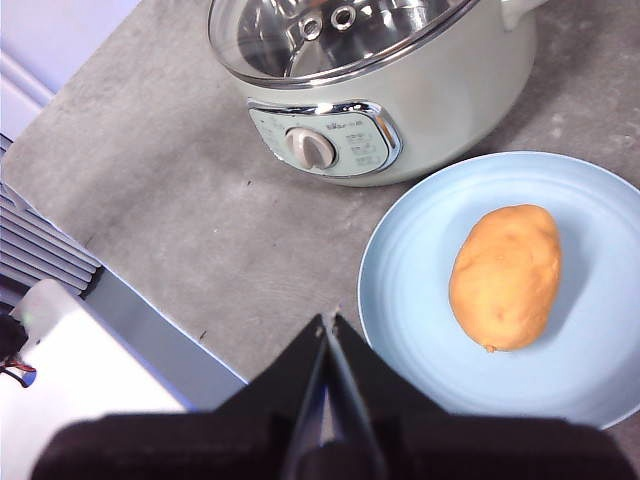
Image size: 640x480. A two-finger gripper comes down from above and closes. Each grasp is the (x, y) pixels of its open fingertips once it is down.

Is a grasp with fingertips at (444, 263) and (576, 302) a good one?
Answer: Yes

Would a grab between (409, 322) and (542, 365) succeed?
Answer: No

